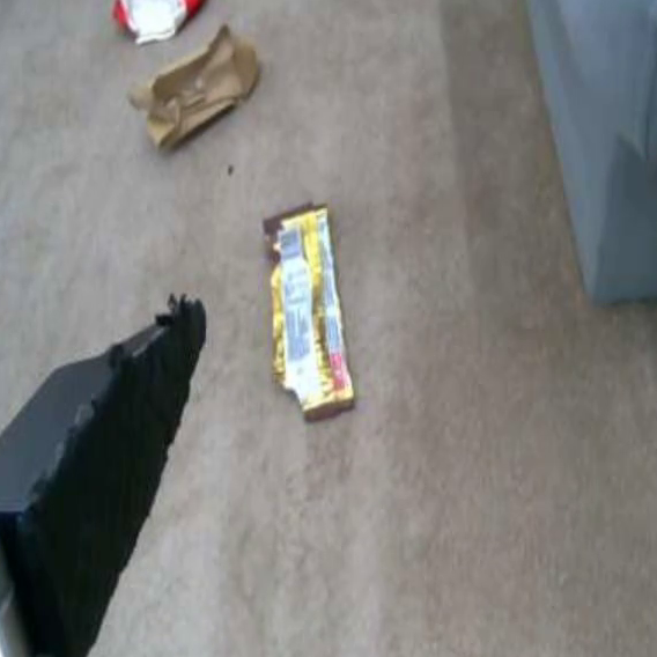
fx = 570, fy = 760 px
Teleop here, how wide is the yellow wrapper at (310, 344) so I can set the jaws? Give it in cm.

7.3

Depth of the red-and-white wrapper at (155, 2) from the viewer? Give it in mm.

925

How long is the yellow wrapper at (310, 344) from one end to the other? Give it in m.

0.211

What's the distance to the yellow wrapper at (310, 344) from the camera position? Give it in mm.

586

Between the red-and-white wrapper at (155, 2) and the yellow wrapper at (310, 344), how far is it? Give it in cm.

61.6

